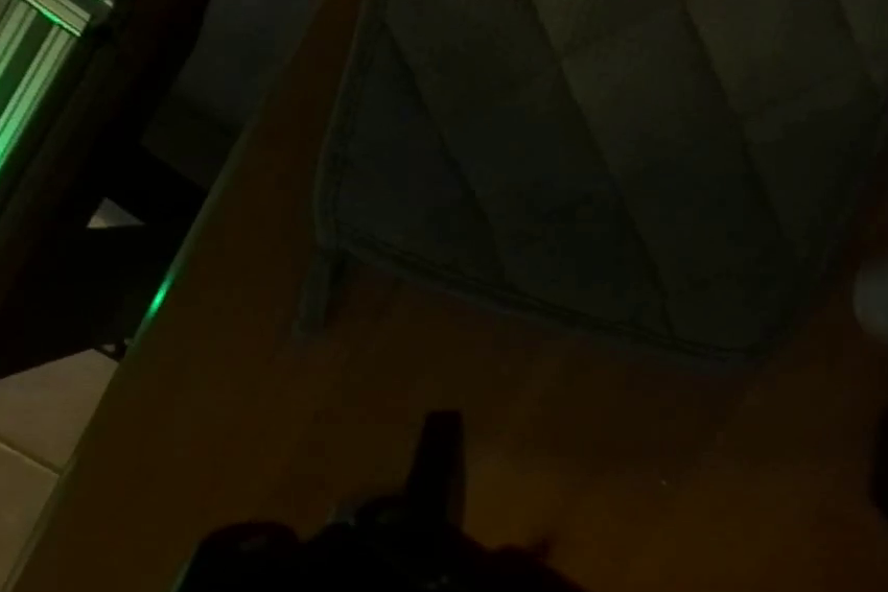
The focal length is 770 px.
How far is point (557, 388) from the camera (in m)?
0.33
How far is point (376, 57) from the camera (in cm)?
30.4
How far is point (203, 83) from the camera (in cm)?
116.0
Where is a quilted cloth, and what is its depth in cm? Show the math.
Position in the image: (615, 111)
Opposite edges: (336, 110), (870, 161)
Size in pixels = sqrt((870 - 336)^2 + (161 - 110)^2) = 536 px
Physical size: about 21.8 cm
Depth = focal length * physical size / size in pixels = 770 * 21.8 / 536 = 31.3 cm
